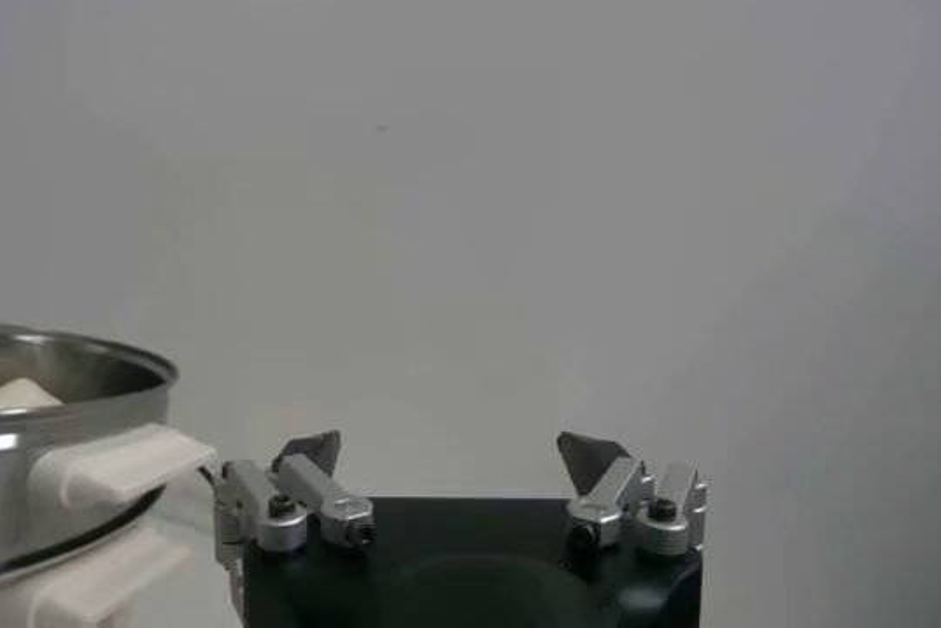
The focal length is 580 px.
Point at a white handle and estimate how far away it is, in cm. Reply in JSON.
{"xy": [109, 469], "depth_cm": 26.1}
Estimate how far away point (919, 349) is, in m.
0.480
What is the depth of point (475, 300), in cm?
57.4
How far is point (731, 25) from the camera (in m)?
0.521
